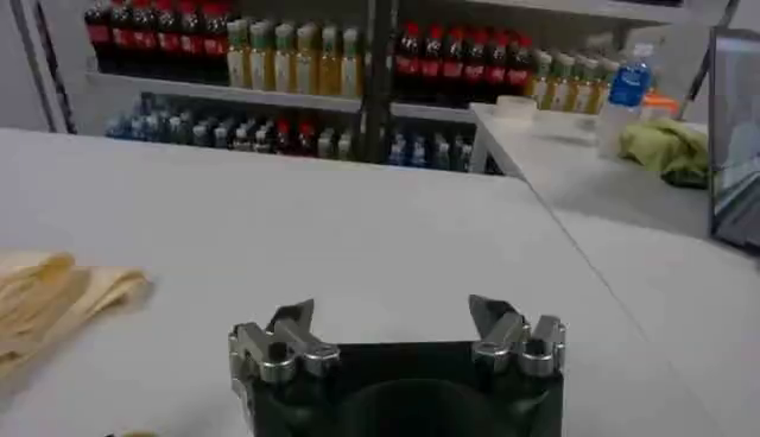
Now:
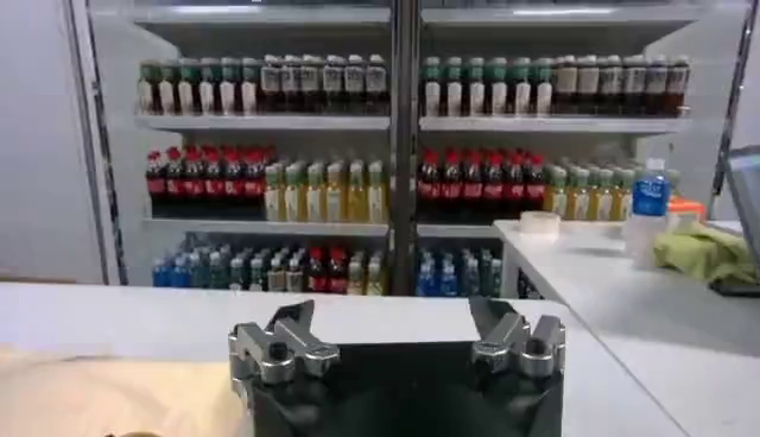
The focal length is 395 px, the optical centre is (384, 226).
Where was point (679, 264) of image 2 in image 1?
[640, 155]
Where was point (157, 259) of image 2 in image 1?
[110, 120]
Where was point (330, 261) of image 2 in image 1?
[299, 136]
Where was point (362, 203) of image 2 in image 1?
[335, 74]
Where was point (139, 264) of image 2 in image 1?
[90, 123]
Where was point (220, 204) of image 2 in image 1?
[177, 63]
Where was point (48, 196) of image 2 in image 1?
out of view
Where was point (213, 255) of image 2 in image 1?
[173, 121]
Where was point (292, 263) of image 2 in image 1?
[259, 135]
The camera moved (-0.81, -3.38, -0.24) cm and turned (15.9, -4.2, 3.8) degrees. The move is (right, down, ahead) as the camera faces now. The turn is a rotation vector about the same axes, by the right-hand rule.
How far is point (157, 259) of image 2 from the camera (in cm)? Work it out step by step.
Same point in image 1: (110, 120)
Lens distortion: small
Without the rotation = (110, 120) rotated by (-15.9, 4.2, -3.8) degrees = (155, 250)
Shift in y = 250 - 259 = -9 px, too small to triangulate
Depth by eye: about 146.3 cm
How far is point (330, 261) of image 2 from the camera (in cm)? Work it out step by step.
Same point in image 1: (299, 136)
Lens distortion: small
Without the rotation = (299, 136) rotated by (-15.9, 4.2, -3.8) degrees = (329, 252)
Shift in y = 252 - 261 = -9 px, too small to triangulate
Depth by eye: about 142.9 cm
